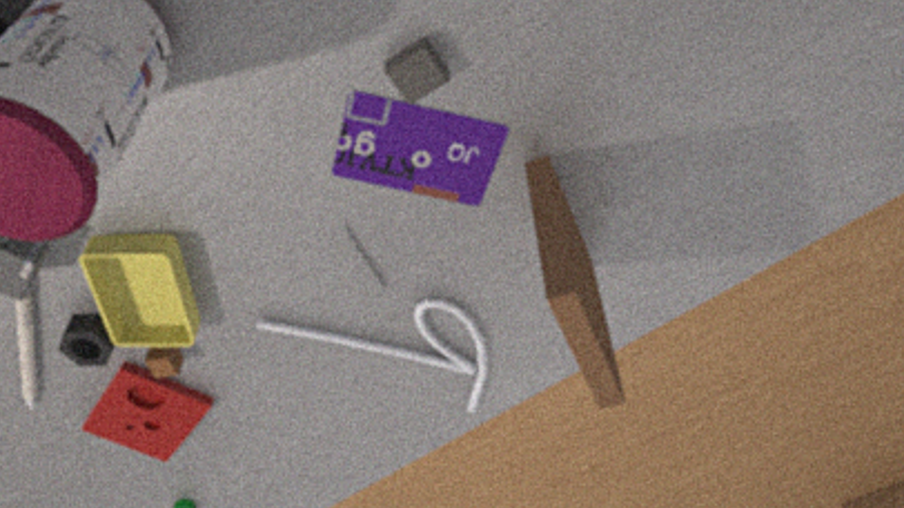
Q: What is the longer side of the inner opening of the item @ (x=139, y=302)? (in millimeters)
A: ~73 mm
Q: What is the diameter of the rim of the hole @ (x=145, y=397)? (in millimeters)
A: ~27 mm
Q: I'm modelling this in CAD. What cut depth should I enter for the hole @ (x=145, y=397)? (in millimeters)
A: ~7 mm
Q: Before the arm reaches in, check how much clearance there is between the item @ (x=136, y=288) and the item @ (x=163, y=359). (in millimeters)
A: ~13 mm
